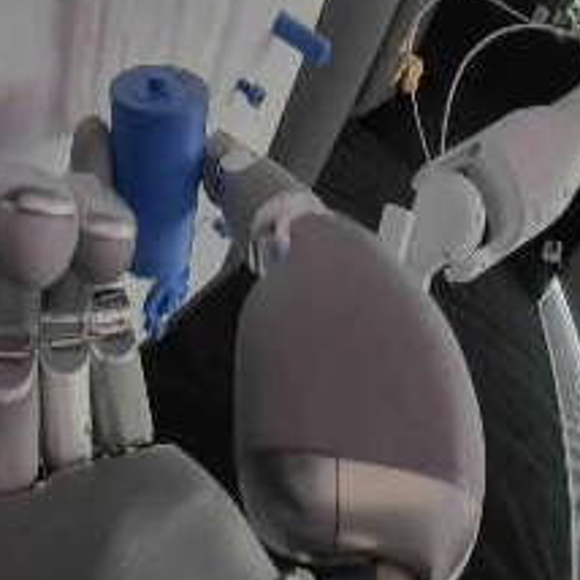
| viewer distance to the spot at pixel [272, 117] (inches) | 14.0 |
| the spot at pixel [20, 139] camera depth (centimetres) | 11.6 |
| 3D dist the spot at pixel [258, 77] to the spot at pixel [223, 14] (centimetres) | 8.5 |
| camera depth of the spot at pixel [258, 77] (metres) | 0.274 |
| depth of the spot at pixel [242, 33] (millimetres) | 219 |
